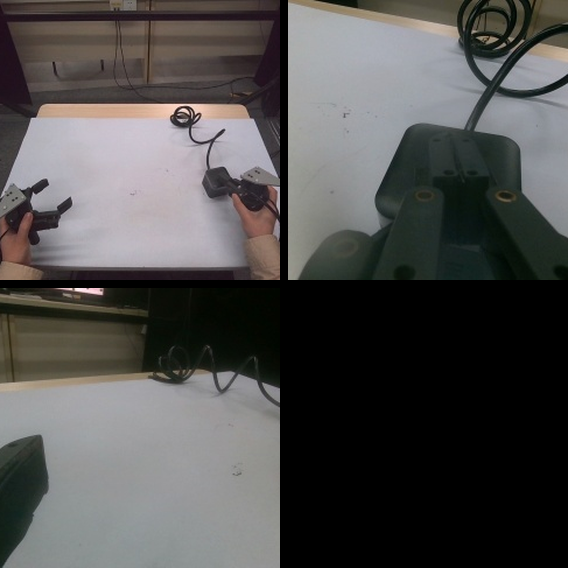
| far object the spot at pixel (437, 210) vs the spot at pixel (348, 68) | spot at pixel (348, 68) |
| far object the spot at pixel (358, 43) vs the spot at pixel (525, 71) | spot at pixel (358, 43) |
| far object the spot at pixel (531, 157) vs the spot at pixel (441, 157) | spot at pixel (531, 157) |
| the spot at pixel (349, 127) depth value (cm) | 22.2 |
| direct distance the spot at pixel (531, 157)–the spot at pixel (525, 71) (cm) | 13.9 |
| 3D distance between the spot at pixel (349, 127) and the spot at pixel (348, 68) (cm) | 11.1 |
| 3D distance between the spot at pixel (358, 43) and the spot at pixel (441, 157) (cm) | 31.2 |
